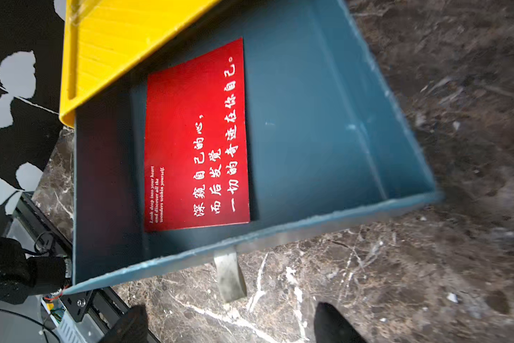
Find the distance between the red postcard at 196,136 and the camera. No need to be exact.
20 centimetres
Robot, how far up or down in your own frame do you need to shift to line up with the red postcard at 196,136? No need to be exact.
up 3 centimetres
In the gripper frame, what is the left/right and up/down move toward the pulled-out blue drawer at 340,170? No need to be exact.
right 7 centimetres, up 3 centimetres
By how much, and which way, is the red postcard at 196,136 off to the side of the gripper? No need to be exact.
left 3 centimetres
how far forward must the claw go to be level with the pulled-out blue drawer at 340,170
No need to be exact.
7 centimetres
